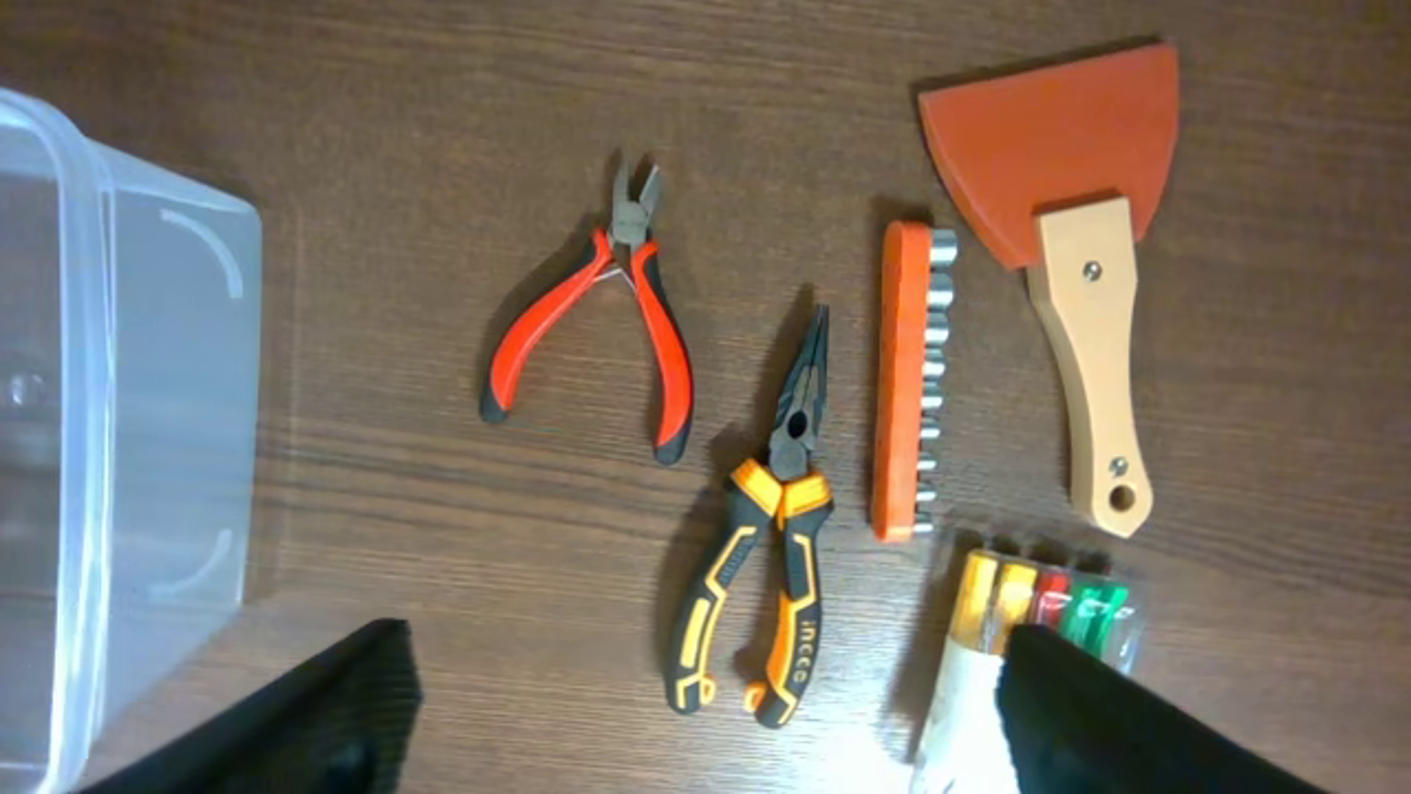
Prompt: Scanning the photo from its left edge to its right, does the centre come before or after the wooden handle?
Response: Before.

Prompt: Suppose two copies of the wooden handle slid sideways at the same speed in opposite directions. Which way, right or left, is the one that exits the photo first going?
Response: Right.

